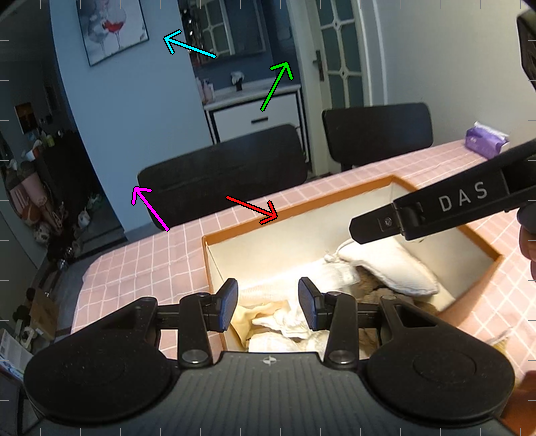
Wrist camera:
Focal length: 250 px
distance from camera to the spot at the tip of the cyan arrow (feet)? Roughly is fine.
The camera is 4 ft from the spot at the tip of the cyan arrow.
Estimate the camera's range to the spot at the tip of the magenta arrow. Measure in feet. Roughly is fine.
It's 5 ft away.
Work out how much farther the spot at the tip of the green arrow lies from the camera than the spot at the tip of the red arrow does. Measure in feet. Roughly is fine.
That's about 5 ft.
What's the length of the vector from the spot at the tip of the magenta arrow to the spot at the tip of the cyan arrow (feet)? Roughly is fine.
Roughly 4 ft.
